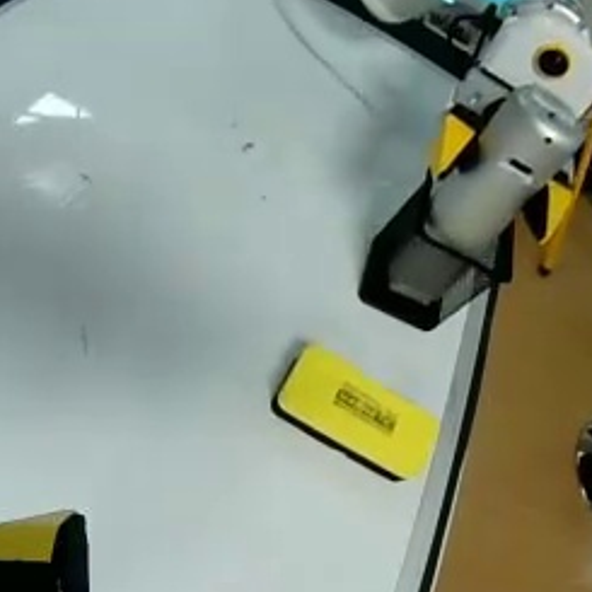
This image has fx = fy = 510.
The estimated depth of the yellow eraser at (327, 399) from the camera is 332mm.
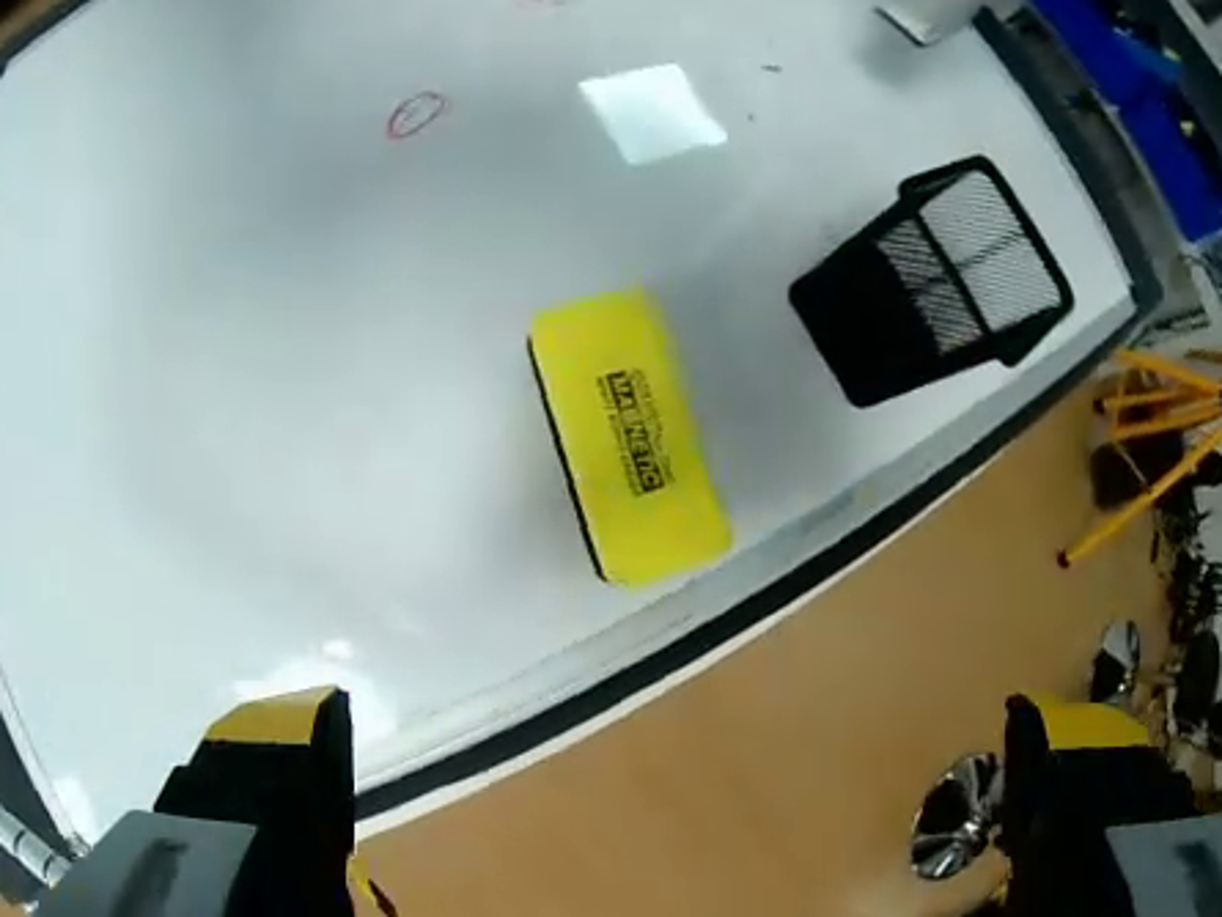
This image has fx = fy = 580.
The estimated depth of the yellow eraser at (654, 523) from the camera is 207mm.
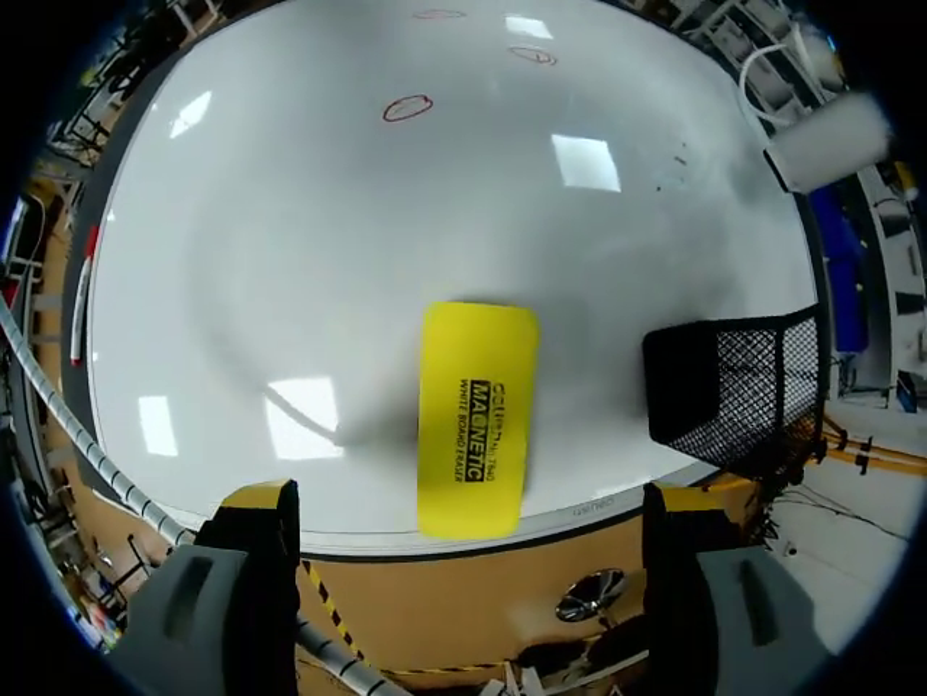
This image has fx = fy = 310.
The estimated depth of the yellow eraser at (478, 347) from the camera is 126mm.
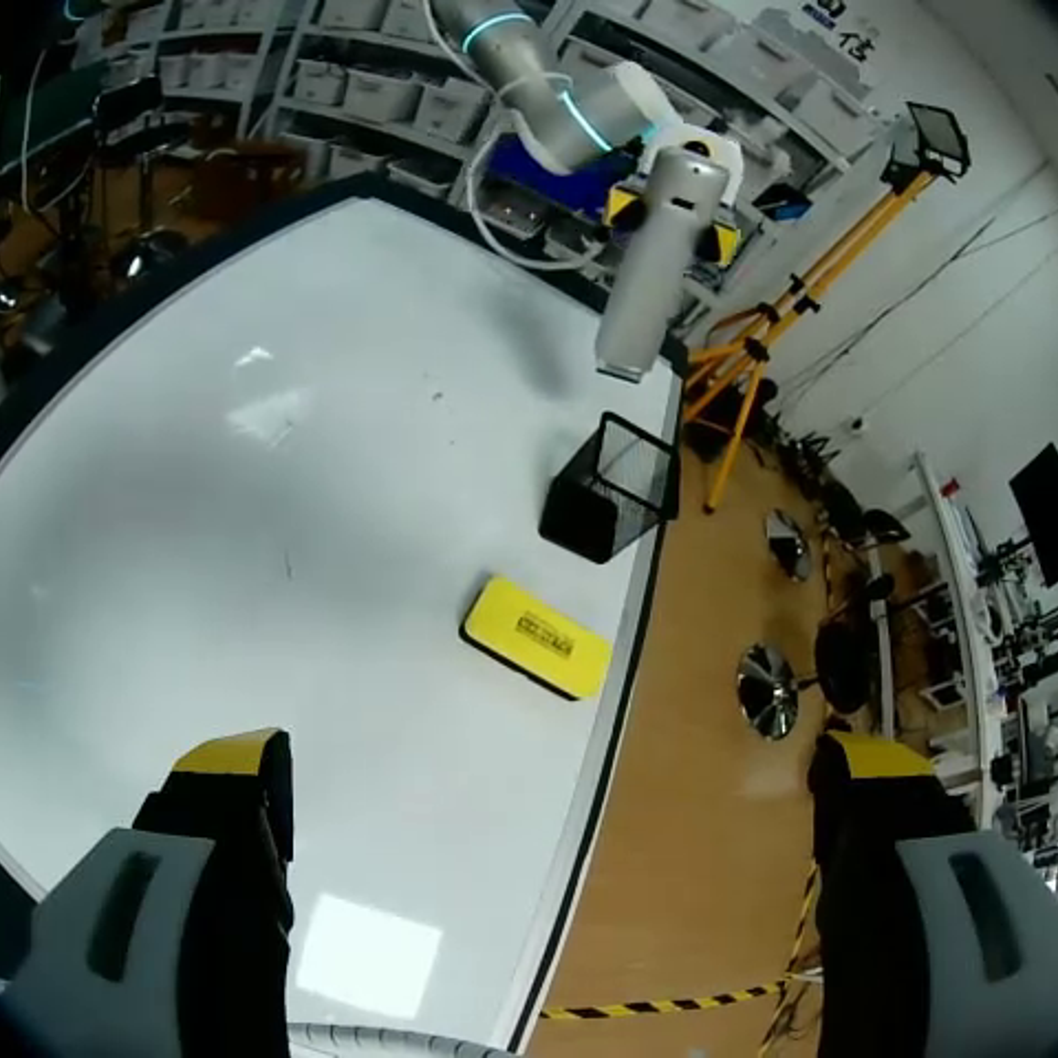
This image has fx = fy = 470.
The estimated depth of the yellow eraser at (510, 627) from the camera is 331mm.
